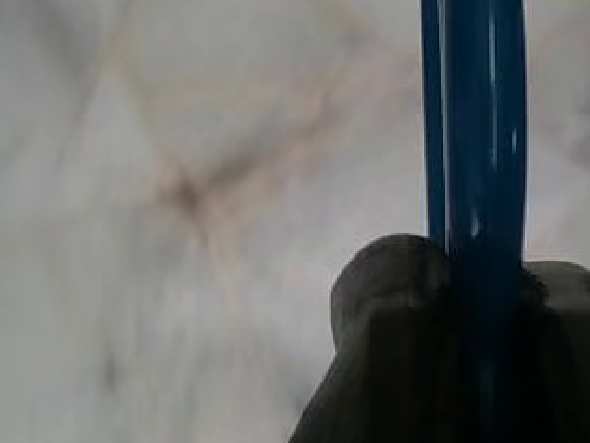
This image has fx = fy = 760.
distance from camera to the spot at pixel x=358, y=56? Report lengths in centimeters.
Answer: 61.7
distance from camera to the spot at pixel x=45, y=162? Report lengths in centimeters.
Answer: 74.8
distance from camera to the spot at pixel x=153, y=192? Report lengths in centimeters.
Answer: 70.1
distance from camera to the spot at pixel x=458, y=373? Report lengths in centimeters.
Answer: 6.9
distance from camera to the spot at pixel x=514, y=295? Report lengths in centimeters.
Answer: 7.8
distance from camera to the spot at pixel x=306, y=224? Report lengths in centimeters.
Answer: 65.6
